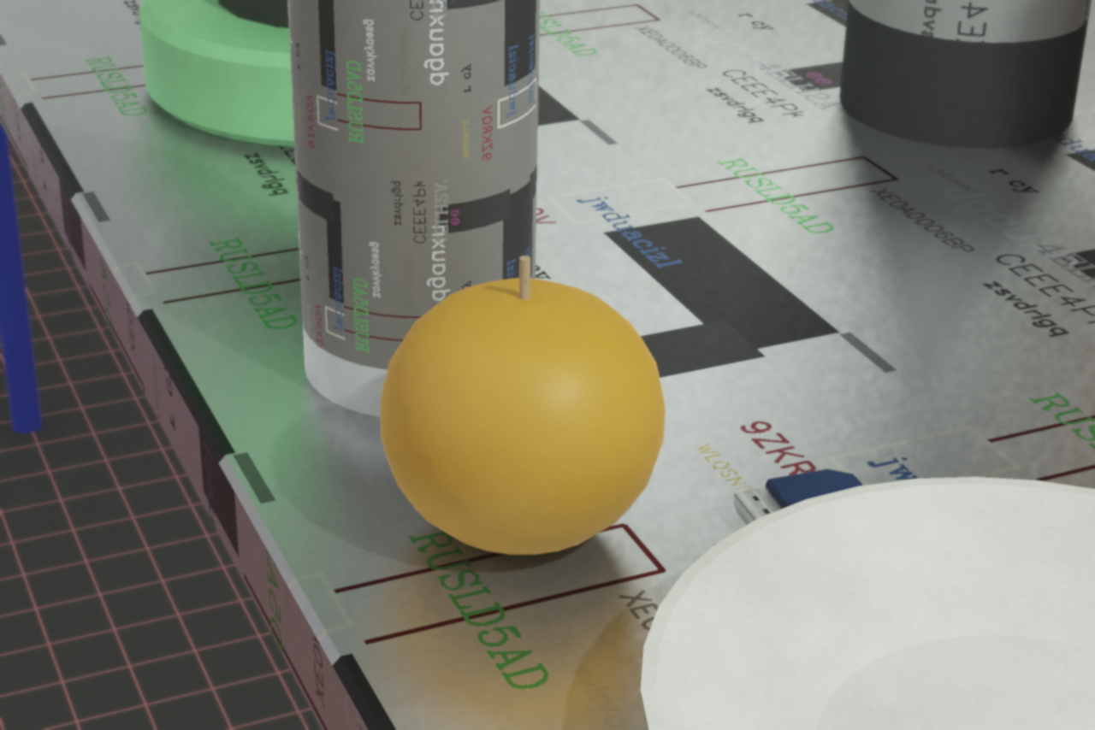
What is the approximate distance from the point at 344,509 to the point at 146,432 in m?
1.46

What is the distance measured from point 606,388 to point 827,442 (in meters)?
0.10

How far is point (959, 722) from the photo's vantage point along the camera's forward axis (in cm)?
41.6

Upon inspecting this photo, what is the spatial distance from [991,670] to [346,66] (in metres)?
0.21

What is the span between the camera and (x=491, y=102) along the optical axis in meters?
0.50

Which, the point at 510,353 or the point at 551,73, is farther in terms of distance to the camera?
the point at 551,73

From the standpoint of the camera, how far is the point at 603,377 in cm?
44.5

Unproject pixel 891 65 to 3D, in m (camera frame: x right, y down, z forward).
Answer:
(0.124, -0.108, 0.710)

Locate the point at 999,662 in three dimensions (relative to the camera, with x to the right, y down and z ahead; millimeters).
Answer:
(100, 66, 434)

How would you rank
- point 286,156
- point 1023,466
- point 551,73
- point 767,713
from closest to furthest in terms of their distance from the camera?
1. point 767,713
2. point 1023,466
3. point 286,156
4. point 551,73

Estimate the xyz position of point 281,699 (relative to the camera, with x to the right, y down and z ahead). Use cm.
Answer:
(-20.9, 26.4, 155.0)

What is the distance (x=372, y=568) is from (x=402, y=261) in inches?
3.35

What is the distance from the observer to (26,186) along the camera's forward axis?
2.43m

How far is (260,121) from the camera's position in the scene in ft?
2.27

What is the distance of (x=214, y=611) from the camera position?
1.65 meters

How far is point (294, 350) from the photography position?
0.56 meters

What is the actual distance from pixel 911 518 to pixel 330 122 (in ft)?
0.57

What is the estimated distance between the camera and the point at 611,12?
0.84 metres

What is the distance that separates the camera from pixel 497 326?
0.45m

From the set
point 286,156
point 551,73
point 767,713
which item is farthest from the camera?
point 551,73

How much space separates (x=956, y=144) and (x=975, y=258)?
0.10 metres

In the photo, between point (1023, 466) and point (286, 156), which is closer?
point (1023, 466)
